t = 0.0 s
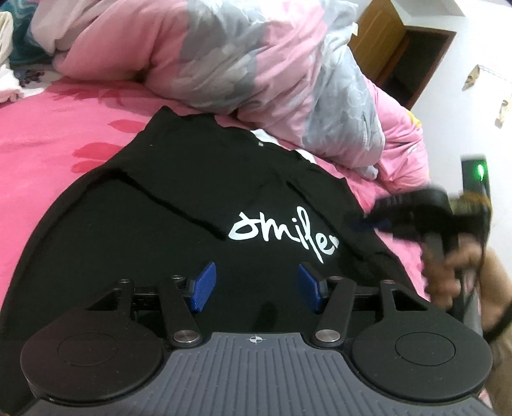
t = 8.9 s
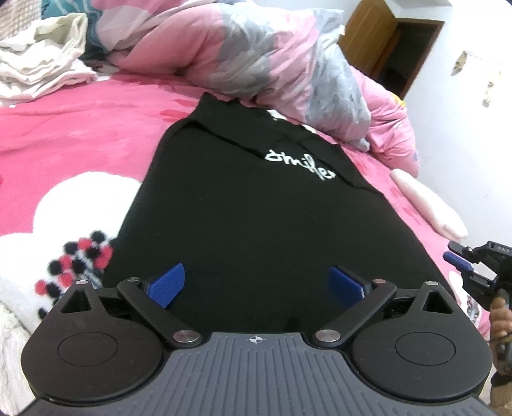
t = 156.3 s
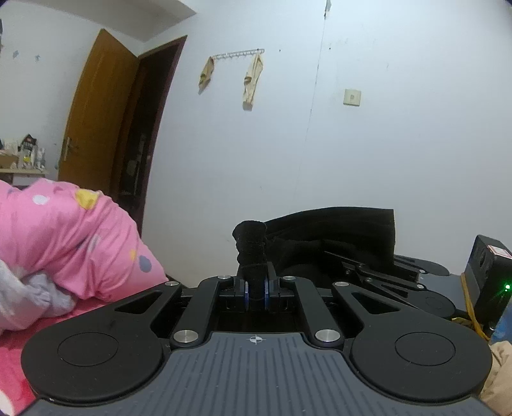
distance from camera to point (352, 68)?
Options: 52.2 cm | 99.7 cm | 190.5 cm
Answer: 99.7 cm
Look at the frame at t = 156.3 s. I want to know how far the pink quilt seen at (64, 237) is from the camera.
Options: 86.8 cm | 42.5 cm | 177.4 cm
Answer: 42.5 cm
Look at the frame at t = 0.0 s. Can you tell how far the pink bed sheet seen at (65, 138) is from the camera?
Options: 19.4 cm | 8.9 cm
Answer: 19.4 cm
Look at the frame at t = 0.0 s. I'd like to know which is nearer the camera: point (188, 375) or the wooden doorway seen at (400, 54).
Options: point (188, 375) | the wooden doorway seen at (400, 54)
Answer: point (188, 375)
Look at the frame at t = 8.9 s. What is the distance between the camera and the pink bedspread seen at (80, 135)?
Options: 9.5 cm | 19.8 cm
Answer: 19.8 cm
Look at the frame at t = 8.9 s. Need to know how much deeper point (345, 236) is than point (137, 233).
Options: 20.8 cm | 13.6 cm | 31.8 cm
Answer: 13.6 cm
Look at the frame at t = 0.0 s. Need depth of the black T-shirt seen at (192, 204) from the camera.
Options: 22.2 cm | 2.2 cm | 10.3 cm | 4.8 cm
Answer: 22.2 cm
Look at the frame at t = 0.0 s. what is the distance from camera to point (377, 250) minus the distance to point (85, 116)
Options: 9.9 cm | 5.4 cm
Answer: 9.9 cm
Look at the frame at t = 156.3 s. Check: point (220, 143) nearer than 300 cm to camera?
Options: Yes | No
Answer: Yes
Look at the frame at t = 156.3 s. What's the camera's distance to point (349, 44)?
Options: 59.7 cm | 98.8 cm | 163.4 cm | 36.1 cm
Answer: 98.8 cm
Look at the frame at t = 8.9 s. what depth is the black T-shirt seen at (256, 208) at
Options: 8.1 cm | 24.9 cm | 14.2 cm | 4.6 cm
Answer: 24.9 cm
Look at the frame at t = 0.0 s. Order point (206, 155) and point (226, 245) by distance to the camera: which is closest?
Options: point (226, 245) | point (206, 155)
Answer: point (226, 245)
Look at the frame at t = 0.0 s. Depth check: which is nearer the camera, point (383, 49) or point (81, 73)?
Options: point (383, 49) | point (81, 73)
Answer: point (81, 73)
